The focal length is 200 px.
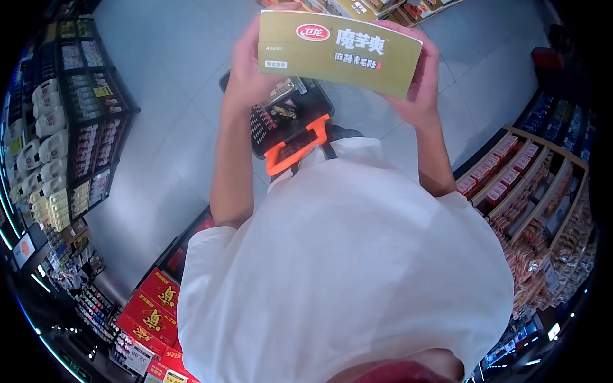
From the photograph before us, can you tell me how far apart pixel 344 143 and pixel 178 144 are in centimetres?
146.2

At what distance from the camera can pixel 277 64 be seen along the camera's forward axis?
0.141 metres

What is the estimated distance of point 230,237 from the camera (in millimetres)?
292

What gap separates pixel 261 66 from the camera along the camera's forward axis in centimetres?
14.2

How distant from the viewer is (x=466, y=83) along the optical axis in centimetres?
106.5

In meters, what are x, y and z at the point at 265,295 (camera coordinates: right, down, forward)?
(-0.042, 0.110, 0.187)

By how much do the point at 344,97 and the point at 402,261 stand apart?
4.118 ft

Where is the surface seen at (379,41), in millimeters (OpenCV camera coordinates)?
(59, -116, 116)

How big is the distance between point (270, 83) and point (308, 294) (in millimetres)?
231

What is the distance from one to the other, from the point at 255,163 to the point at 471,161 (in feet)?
6.188

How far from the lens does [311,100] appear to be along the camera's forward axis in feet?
3.753

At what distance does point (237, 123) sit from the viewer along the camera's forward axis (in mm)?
244

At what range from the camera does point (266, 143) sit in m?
0.922

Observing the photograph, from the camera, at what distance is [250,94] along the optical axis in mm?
213

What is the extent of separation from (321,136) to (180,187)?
1516 mm

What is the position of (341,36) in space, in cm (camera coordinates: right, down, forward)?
(2.8, -11.9, 11.7)

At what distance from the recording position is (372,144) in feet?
1.692
